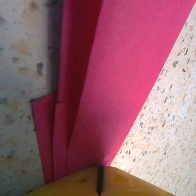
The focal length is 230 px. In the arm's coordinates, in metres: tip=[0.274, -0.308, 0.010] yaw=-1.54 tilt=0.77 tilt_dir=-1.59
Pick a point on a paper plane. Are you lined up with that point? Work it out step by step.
Paper plane: pixel (119, 62)
Spot straight below the gripper: (95, 176)
Error right in the picture: about 0.003 m
Error up in the picture: about 0.052 m
Picture right, in the arm's axes = (cos(yaw), sin(yaw)) = (cos(-1.54), sin(-1.54)) = (0.031, -1.000)
Picture up, in the arm's axes = (-sin(yaw), cos(yaw)) = (1.000, 0.031)
Move = error right * picture right + error up * picture up = 0.003 * (0.031, -1.000) + 0.052 * (1.000, 0.031) = (0.052, -0.001) m
Target = tip + move = (0.274, -0.308) + (0.052, -0.001) = (0.326, -0.309) m
Distance to move = sqrt(0.052^2 + (-0.001)^2) = 0.052 m
Lined up (within 0.02 m)? 0.052 >= 0.02, so no
